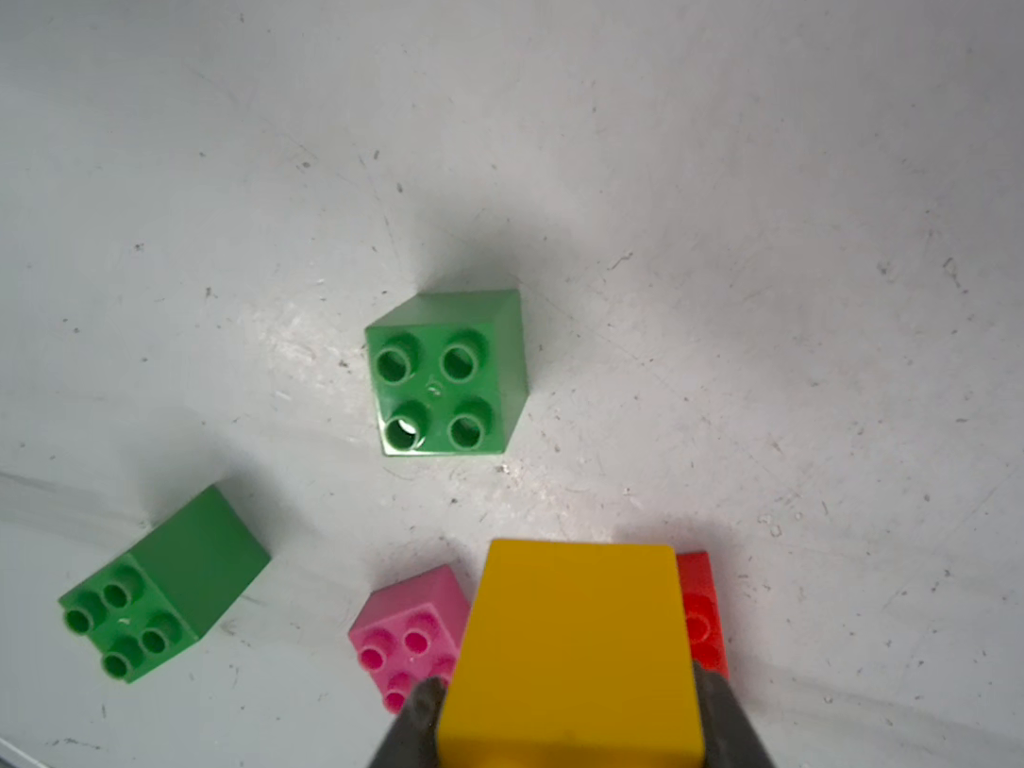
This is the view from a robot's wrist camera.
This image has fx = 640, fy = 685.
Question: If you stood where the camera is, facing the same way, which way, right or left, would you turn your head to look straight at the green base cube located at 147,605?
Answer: left

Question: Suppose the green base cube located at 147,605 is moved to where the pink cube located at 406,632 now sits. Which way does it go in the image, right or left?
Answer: right

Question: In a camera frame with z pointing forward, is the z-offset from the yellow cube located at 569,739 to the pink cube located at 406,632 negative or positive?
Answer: positive

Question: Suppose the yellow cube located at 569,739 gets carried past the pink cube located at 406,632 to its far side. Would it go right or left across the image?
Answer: left

